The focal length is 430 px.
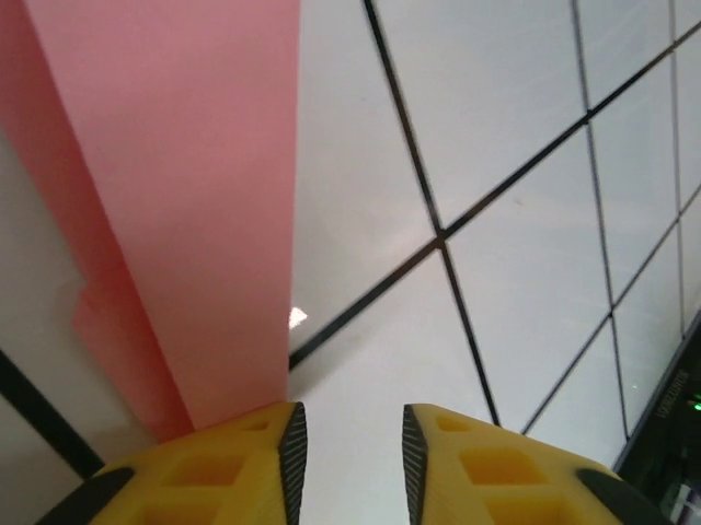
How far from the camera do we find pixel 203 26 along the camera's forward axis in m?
0.07

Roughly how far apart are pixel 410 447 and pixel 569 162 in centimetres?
13.8

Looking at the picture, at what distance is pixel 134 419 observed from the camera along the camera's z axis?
0.268ft

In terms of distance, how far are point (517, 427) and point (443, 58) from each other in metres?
0.14

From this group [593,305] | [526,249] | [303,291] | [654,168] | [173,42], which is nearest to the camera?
[173,42]

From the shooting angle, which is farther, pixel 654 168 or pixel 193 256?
pixel 654 168

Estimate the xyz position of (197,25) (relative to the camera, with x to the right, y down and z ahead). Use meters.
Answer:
(-0.024, -0.039, 0.069)

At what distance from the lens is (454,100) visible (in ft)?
0.41

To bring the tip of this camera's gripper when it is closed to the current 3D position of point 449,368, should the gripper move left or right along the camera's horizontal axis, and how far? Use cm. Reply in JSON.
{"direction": "right", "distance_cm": 3.1}

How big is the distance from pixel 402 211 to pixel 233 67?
2.34 inches

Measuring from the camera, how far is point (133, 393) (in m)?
0.08

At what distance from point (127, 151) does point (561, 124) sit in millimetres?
155

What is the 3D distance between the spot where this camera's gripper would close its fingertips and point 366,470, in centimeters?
3.8

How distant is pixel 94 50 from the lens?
63 millimetres

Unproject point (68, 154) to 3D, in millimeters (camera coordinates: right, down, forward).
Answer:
(-43, -17, 65)

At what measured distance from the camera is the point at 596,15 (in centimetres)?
17.0

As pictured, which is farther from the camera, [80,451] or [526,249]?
[526,249]

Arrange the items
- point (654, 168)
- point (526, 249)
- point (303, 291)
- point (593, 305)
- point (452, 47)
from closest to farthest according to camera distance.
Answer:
point (303, 291)
point (452, 47)
point (526, 249)
point (593, 305)
point (654, 168)

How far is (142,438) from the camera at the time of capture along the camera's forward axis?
0.273 feet

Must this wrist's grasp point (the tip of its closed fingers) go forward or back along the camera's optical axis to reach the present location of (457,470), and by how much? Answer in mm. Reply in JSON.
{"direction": "back", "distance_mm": 31}

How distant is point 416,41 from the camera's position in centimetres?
11.3

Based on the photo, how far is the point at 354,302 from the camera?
11.2 cm

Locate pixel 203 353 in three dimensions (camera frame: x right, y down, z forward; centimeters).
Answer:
(-2.6, 1.6, 7.8)

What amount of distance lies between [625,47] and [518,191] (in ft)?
0.33

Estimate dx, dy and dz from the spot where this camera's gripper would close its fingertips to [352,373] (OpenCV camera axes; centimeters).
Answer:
(0.0, -0.6, 2.1)

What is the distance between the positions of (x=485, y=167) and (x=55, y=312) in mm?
121

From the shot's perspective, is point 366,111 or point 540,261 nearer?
point 366,111
